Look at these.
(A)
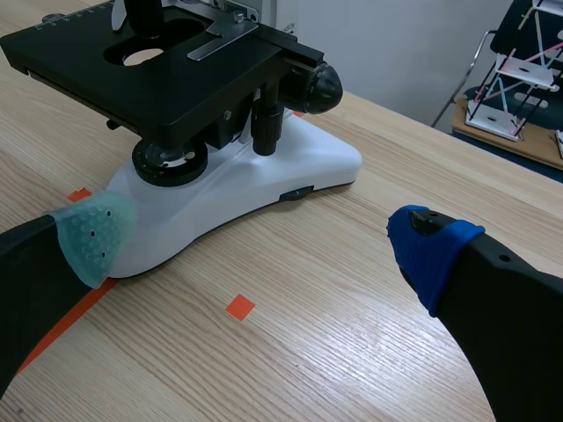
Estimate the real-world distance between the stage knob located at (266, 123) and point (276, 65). Looks like 56 mm.
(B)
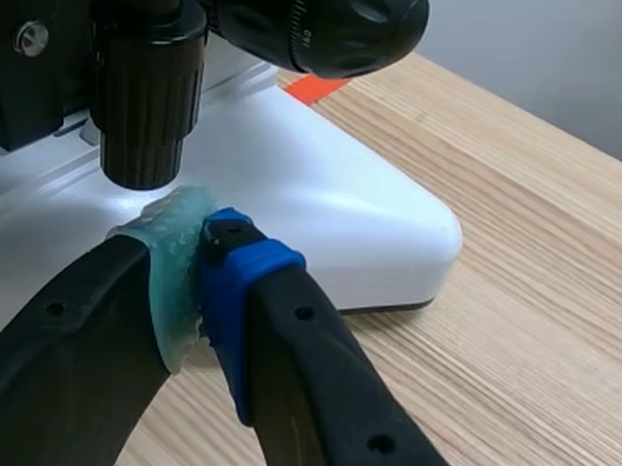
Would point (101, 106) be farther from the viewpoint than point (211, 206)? Yes.
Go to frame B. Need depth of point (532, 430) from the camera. About 252 mm.
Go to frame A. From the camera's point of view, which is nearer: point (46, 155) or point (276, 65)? It looks like point (276, 65) is nearer.
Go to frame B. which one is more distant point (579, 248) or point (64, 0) That's point (579, 248).
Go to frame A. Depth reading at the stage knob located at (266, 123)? Its depth is about 287 mm.
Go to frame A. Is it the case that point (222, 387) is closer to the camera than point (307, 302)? Yes.
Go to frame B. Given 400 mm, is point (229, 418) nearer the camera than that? Yes.
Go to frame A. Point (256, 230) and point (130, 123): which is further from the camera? It would be point (256, 230).
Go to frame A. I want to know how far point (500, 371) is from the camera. I'd estimate 76 mm.
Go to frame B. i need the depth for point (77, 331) It's 83 mm away.
